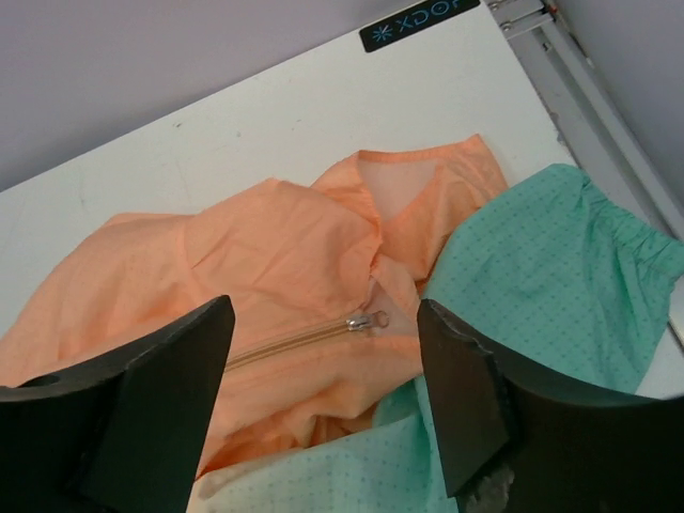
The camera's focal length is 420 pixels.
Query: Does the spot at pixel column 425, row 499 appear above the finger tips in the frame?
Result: nope
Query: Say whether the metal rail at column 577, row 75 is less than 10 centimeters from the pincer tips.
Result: nope
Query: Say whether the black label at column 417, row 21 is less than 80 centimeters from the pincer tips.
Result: yep
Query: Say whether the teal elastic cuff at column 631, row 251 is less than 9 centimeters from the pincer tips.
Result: nope
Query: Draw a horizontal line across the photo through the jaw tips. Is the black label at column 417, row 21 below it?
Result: nope
